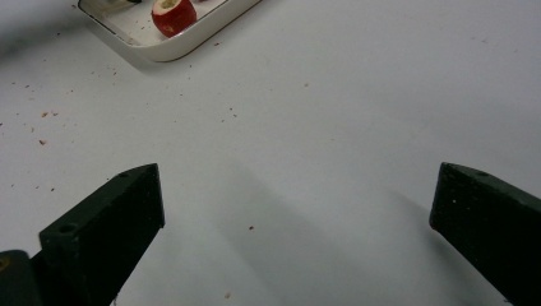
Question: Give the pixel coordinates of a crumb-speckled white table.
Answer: (357, 96)

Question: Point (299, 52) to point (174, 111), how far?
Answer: About 3.3 in.

